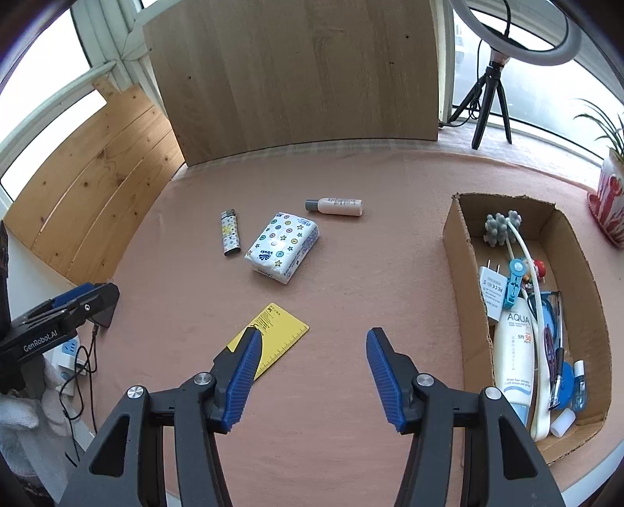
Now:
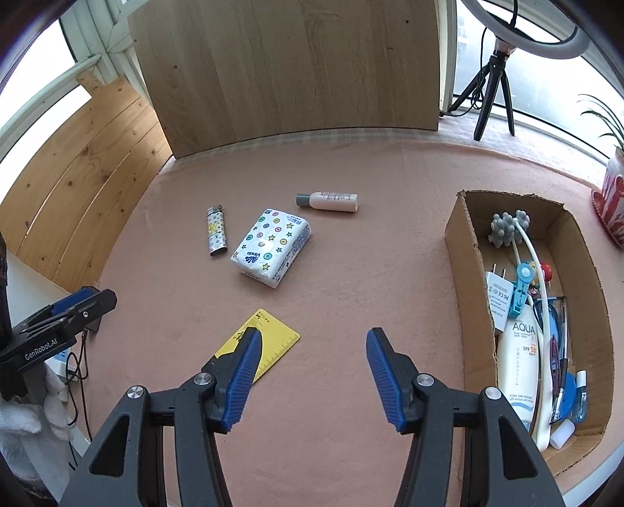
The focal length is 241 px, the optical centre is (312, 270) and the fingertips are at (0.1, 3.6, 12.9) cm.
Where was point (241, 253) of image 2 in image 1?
[255, 252]
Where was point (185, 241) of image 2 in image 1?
[199, 243]
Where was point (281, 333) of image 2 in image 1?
[291, 325]
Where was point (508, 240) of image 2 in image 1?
[502, 239]
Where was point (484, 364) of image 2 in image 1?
[480, 348]
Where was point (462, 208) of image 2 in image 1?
[456, 209]
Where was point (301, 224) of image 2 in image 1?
[310, 225]
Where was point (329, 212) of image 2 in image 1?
[336, 216]
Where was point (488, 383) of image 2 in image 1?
[486, 373]
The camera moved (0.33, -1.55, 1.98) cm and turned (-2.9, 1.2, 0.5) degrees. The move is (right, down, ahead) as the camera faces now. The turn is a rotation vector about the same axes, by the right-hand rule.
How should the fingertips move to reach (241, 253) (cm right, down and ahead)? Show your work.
In image 1: (255, 252)
Lens distortion: small
With the camera's turn undone = (255, 252) rotated by (2.9, -1.2, -0.5) degrees = (249, 240)
Parallax in y = 240 - 253 = -13 px
Pixels from centre = 240 - 270 = -30 px
Depth = (focal length · move down - pixels from centre · move ahead) / parallax = (241 · (-1.55) - (-30) · 1.98) / (-13) = (-373.55 - (-59.4)) / (-13) = -314.15 / (-13) = 24.2 cm
Right of the camera ≈ -7.4 cm
Down from the camera ≈ -1.7 cm
From the fingertips = (right, down, depth) - fingertips = (-7.4, -1.7, 24.2) - (0.1, 3.6, 12.9) = (-7.5, -5.3, 11.3) cm
Between the fingers? no
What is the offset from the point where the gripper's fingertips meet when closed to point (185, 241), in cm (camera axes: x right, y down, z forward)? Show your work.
In image 1: (199, 243)
Lens distortion: too large to triangulate
Estimated depth ≈ 30.0 cm
Right of the camera ≈ -17.7 cm
Down from the camera ≈ -4.0 cm
From the fingertips = (right, down, depth) - fingertips = (-17.7, -4.0, 30.0) - (0.1, 3.6, 12.9) = (-17.8, -7.6, 17.1) cm
Between the fingers? no
